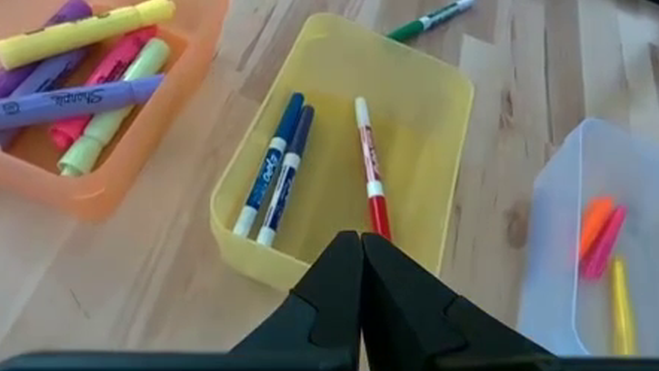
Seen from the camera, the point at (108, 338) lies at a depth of 10.4 inches.
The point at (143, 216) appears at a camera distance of 11.9 inches.
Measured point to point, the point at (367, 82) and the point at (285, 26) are 4.0 inches apart.
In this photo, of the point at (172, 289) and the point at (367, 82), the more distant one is the point at (367, 82).
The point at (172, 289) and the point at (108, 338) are 1.7 inches apart.
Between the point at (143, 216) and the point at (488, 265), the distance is 9.4 inches.
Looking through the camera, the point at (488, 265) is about 13.8 inches away.
